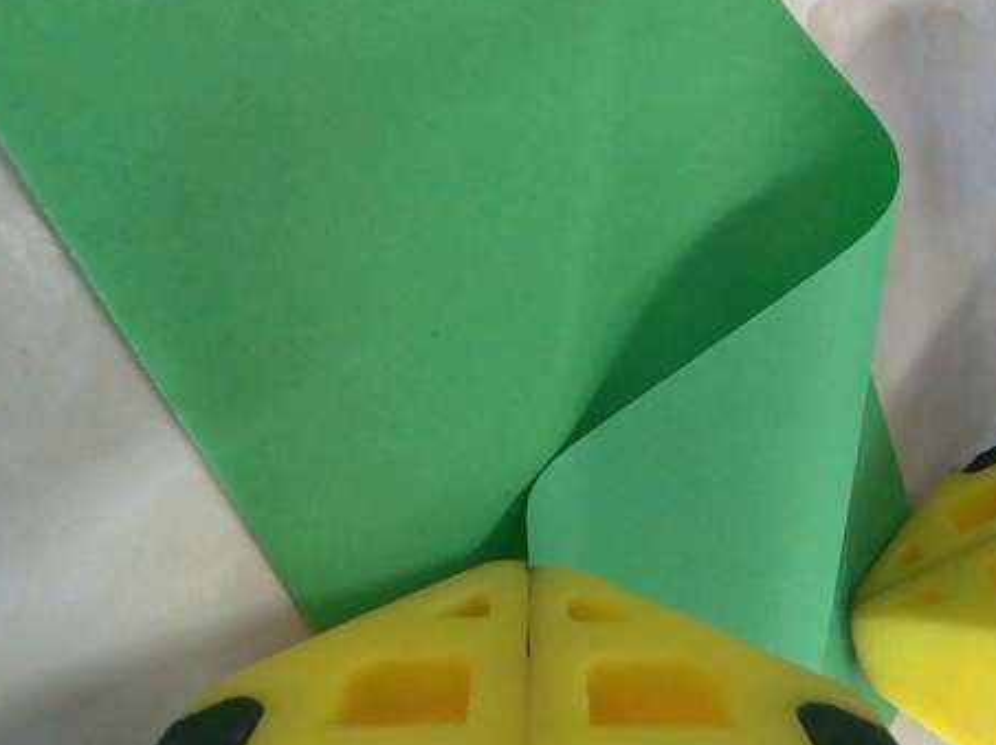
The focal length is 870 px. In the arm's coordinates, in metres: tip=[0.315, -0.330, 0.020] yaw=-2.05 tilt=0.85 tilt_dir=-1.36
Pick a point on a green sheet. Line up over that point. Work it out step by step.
Green sheet: pixel (412, 102)
Where the gripper would land: (504, 601)
Error right in the picture ≈ -0.016 m
Error up in the picture ≈ 0.054 m
Picture right, in the arm's axes = (cos(yaw), sin(yaw)) = (cos(-2.05), sin(-2.05)) = (-0.461, -0.887)
Picture up, in the arm's axes = (-sin(yaw), cos(yaw)) = (0.887, -0.461)
Move = error right · picture right + error up · picture up = -0.016 · (-0.461, -0.887) + 0.054 · (0.887, -0.461) = (0.055, -0.011) m
Goal = tip + move = (0.315, -0.330) + (0.055, -0.011) = (0.370, -0.341) m
Distance to move = √(0.055² + (-0.011)²) = 0.056 m
Already lined up (within 0.02 m)? 0.056 ≥ 0.02, so no
